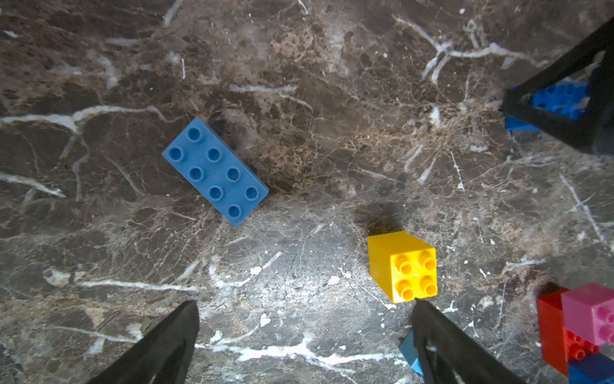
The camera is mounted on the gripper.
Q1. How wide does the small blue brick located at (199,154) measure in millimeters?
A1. 33

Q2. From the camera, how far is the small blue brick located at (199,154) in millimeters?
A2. 137

